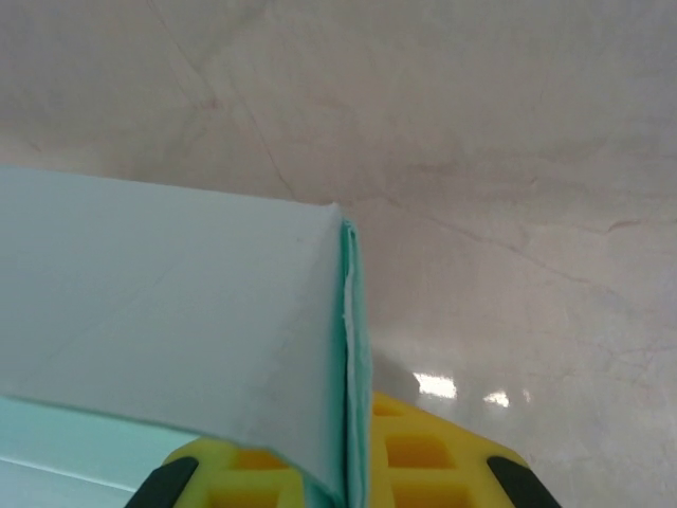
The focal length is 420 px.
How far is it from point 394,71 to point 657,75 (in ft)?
0.312

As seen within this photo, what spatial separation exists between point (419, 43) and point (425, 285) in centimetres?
9.8

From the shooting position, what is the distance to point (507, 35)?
15.7 centimetres

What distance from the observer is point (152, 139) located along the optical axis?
190 millimetres

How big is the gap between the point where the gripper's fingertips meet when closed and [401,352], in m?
0.098

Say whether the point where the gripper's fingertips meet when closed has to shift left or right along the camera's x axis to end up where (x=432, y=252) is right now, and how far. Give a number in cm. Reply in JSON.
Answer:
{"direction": "right", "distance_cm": 4.0}

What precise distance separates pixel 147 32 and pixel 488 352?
8.07 inches

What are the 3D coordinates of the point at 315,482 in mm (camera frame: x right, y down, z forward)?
(-2, 32, 57)

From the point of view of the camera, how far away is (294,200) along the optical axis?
183mm

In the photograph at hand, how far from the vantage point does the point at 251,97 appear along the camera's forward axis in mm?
179

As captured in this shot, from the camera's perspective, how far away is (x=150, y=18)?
0.594ft

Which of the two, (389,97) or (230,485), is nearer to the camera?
(230,485)

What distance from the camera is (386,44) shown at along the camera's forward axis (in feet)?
0.542

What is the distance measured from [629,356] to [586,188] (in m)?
0.071

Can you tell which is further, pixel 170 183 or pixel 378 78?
pixel 170 183

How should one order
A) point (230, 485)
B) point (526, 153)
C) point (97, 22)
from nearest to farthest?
point (230, 485) < point (526, 153) < point (97, 22)

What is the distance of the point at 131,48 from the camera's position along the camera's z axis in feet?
0.607

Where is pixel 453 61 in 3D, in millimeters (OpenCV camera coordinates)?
(47, -76, 162)

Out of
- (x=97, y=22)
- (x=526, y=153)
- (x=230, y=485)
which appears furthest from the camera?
(x=97, y=22)

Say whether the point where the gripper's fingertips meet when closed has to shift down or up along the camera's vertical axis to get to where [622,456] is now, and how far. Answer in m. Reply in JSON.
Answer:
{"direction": "down", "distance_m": 0.051}

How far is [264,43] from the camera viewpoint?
17.4cm

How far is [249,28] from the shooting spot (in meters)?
0.174

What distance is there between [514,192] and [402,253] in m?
0.051

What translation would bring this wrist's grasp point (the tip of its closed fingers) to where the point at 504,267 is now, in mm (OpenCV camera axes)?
(69, -30, 78)

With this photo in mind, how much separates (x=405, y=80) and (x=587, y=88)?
6.8 cm

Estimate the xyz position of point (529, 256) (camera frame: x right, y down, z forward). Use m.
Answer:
(0.080, 0.000, 0.169)

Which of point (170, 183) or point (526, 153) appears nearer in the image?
point (526, 153)
